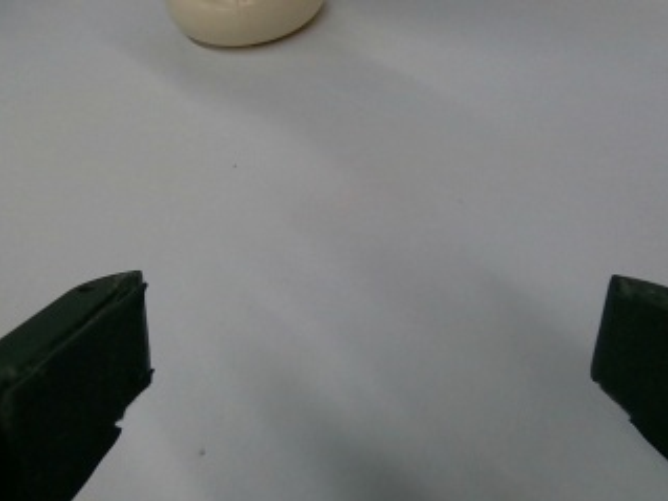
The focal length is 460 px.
Tell me if point x=28, y=256 is nearer to the camera than 0.11 m. Reply YES or NO. -> NO
Tell me if point x=574, y=346 is nearer to the camera than 0.11 m. Reply YES or NO. -> NO
Tell me if point x=424, y=395 is nearer to the camera than 0.3 m. Reply YES or NO. -> YES
Tell me if point x=480, y=476 is nearer to the camera than 0.08 m. Reply YES or NO. -> NO
Tell me if point x=444, y=422 is nearer to the camera than 0.18 m. Reply YES or NO. -> YES
